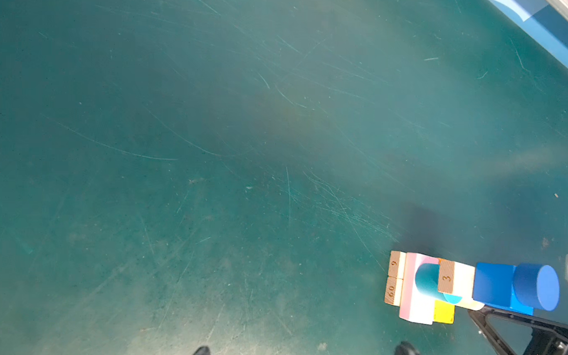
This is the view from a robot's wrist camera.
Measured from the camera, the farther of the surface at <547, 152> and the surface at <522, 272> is the surface at <547, 152>.
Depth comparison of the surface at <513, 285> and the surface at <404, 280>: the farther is the surface at <404, 280>.
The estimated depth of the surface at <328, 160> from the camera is 10.7 inches.
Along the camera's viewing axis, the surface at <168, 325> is 8.2 inches out.
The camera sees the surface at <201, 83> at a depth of 9.5 inches.
